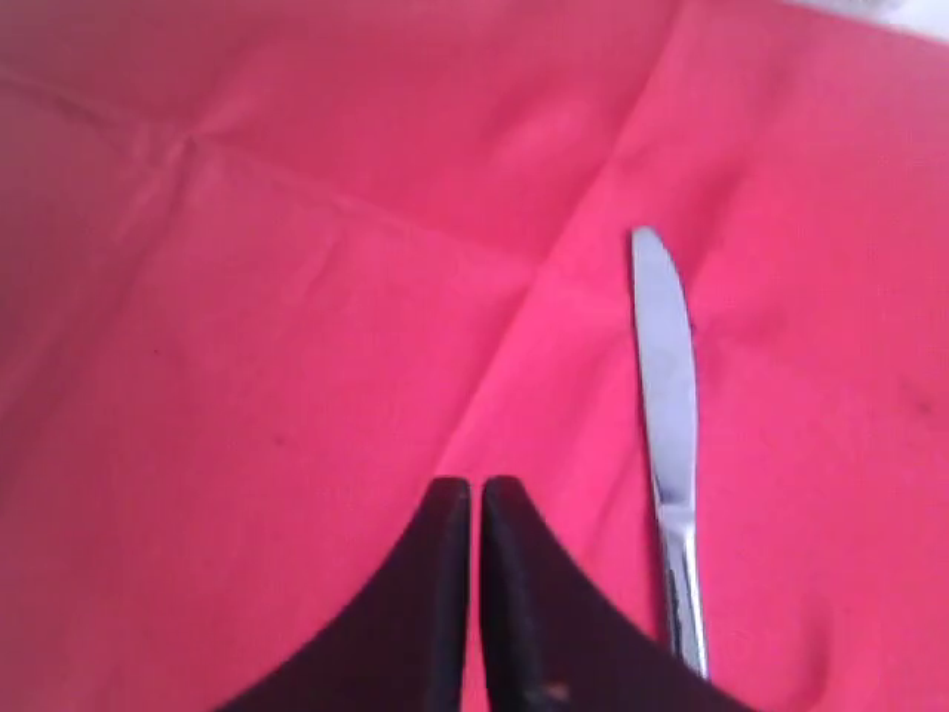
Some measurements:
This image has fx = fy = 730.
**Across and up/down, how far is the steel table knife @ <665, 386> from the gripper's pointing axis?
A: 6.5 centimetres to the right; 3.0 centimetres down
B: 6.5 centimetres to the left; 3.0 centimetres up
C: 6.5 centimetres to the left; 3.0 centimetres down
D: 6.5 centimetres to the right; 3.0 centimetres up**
A: 6.5 centimetres to the right; 3.0 centimetres down

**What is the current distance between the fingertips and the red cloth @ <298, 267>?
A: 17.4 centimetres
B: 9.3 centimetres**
A: 17.4 centimetres

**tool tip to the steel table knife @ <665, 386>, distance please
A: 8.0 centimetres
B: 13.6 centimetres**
B: 13.6 centimetres

